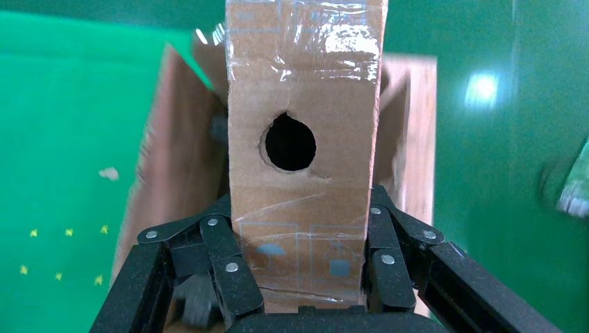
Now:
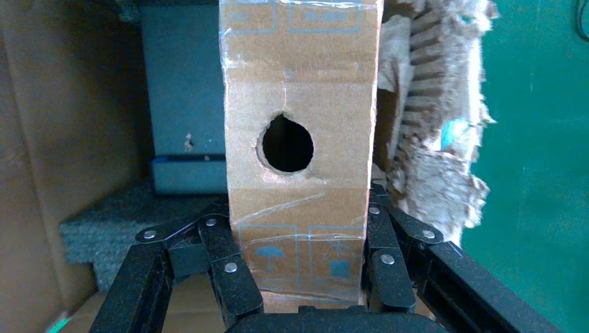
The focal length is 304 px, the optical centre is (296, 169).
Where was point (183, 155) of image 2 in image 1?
hidden
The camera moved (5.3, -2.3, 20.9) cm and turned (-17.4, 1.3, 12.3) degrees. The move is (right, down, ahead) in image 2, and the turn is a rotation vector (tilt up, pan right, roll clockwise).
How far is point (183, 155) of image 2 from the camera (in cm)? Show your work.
Match in image 1: hidden, so can't triangulate
Estimated depth ≈ 31.7 cm
